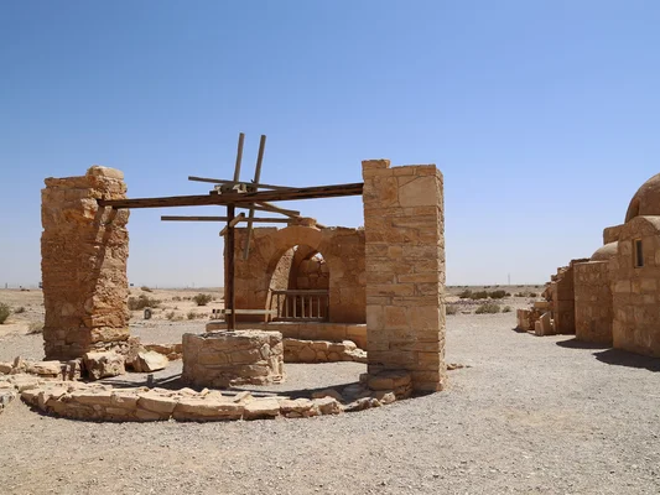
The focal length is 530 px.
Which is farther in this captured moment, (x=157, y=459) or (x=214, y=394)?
(x=214, y=394)

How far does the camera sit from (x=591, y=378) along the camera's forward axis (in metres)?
7.38

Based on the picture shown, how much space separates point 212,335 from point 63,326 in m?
2.76

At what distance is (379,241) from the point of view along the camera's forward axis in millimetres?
6960

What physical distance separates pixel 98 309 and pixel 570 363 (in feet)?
25.9

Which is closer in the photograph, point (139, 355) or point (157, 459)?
point (157, 459)

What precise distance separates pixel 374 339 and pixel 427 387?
90 cm

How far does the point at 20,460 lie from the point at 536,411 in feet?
16.2

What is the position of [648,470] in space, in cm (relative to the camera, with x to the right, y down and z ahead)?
(232, 163, 383)

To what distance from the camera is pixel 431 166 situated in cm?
677

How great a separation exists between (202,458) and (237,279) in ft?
25.4

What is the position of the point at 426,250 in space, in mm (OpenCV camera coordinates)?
(1232, 40, 6748)

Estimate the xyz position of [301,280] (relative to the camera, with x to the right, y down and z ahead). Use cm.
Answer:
(-78, 91, 1472)

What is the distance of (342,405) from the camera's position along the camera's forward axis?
6.01 m

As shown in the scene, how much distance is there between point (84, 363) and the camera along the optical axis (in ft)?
27.8

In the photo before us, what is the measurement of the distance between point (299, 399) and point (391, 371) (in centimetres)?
129

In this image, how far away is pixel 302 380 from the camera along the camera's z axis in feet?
26.9

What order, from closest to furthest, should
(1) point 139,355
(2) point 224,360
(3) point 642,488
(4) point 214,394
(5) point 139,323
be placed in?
(3) point 642,488
(4) point 214,394
(2) point 224,360
(1) point 139,355
(5) point 139,323

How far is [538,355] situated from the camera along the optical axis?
9.93m

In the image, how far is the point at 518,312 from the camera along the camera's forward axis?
52.2 ft

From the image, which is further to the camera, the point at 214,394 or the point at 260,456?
the point at 214,394

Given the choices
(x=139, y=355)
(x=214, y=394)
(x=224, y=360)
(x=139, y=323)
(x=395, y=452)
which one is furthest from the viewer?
(x=139, y=323)

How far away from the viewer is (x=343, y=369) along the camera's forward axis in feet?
30.2
